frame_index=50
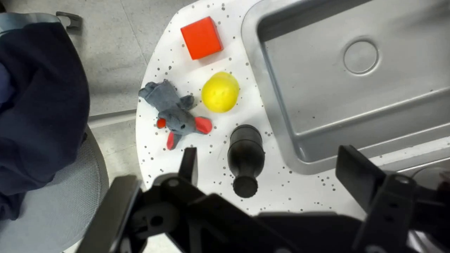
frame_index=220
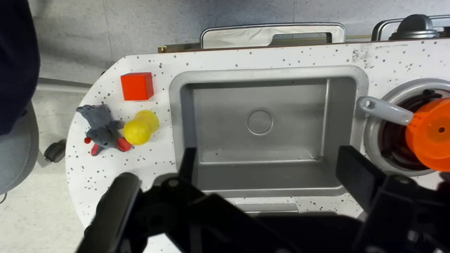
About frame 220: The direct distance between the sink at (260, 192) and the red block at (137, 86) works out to twenty-two centimetres.
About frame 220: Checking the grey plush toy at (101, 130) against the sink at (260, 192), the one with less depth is the grey plush toy.
